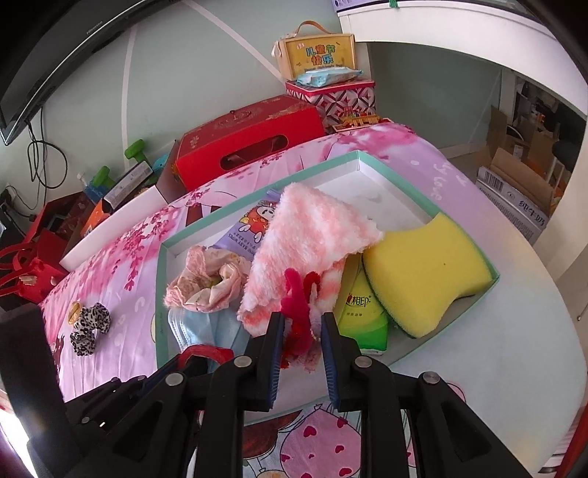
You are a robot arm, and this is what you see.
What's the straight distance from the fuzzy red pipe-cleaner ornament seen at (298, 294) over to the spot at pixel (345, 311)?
Approximately 4.8 cm.

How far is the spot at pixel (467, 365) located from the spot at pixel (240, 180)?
Approximately 37.4 cm.

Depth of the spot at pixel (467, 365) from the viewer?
Approximately 12.5 cm.

